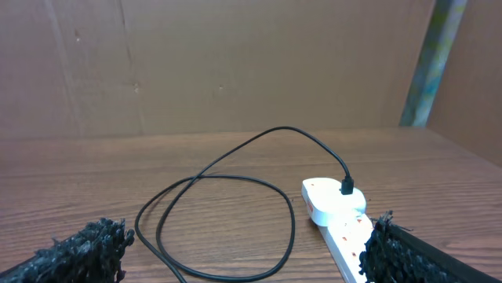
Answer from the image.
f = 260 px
**Does the white adapter seen at (337, 209) appear on the left or right relative to the tool tip?**
Right.

